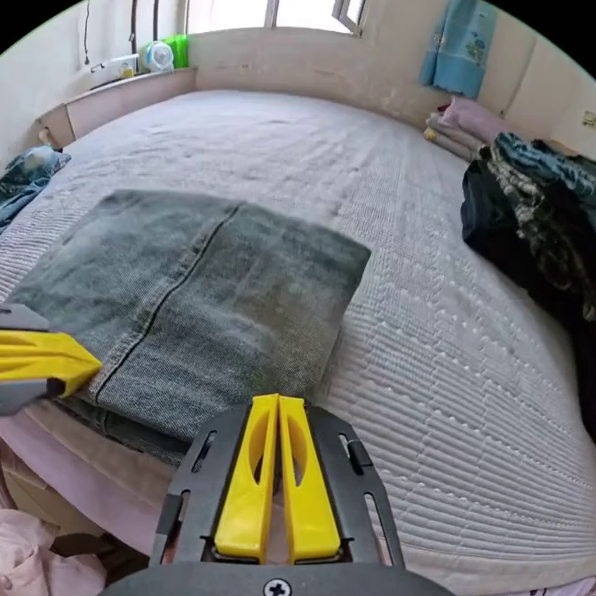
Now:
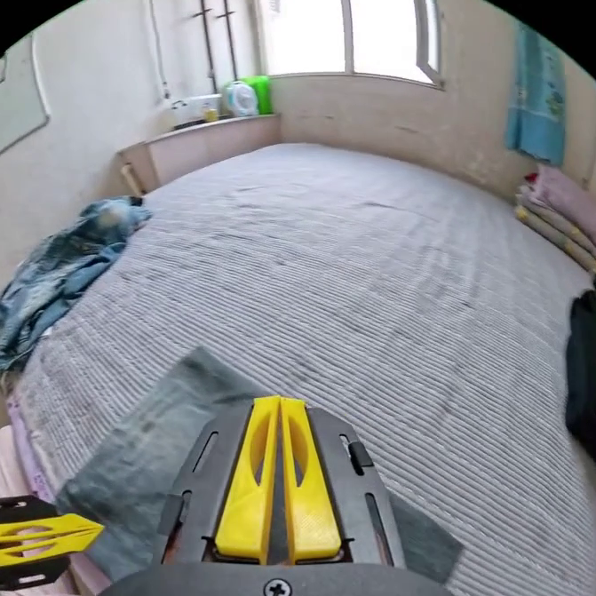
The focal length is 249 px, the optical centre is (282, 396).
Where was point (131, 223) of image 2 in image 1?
[54, 163]
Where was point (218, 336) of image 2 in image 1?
hidden
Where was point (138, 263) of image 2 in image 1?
[60, 185]
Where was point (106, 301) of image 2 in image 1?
[33, 214]
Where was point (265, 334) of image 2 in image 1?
[173, 189]
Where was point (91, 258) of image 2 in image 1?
[18, 196]
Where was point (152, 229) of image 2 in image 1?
[72, 165]
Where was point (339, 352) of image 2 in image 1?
[237, 189]
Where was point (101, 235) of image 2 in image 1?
[26, 177]
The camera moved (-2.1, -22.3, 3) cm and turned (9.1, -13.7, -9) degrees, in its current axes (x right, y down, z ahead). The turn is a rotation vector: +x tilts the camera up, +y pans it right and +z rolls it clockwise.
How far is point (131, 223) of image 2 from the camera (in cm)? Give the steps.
Same point in image 1: (54, 163)
Lens distortion: too large to triangulate
Depth by eye ≈ 60.3 cm
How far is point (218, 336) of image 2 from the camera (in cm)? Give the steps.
Same point in image 1: hidden, so can't triangulate
Depth by eye ≈ 37.3 cm
